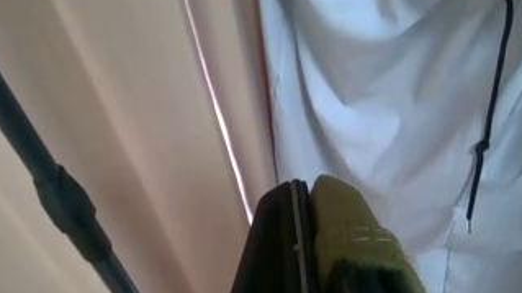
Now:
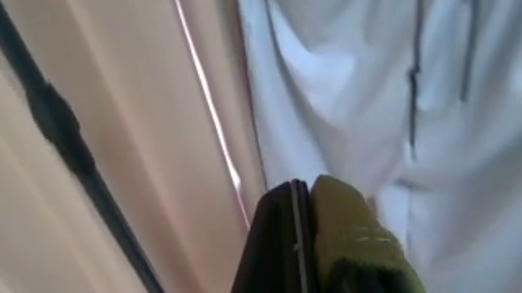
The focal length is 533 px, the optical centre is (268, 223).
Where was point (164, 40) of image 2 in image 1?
[182, 91]
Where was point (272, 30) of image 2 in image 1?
[302, 80]
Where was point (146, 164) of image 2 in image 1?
[158, 217]
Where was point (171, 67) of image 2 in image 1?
[188, 119]
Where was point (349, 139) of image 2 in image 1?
[389, 202]
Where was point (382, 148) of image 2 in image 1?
[425, 212]
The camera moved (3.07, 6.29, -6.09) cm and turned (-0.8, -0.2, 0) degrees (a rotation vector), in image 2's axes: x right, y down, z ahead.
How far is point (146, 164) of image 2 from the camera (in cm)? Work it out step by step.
Match in image 1: (158, 217)
Lens distortion: small
Corrected for the turn = (158, 217) rotated by (0.8, 0.2, 0) degrees = (160, 210)
Shift in y = 210 − 164 = 46 px
Pixels from centre = 210 − 223 = -13 px
Depth = (focal length × move down − pixels from centre × move ahead) / shift = (533 × 6.29 − (-13) × (-6.09)) / 46 = (3352.57 − 79.17) / 46 = 3273.4 / 46 = 71.2 cm
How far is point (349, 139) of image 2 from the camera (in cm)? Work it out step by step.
Match in image 1: (389, 202)
Lens distortion: small
Corrected for the turn = (389, 202) rotated by (0.8, 0.2, 0) degrees = (391, 195)
Shift in y = 195 − 139 = 56 px
Pixels from centre = 195 − 223 = -28 px
Depth = (focal length × move down − pixels from centre × move ahead) / shift = (533 × 6.29 − (-28) × (-6.09)) / 56 = (3352.57 − 170.52) / 56 = 3182.05 / 56 = 56.8 cm
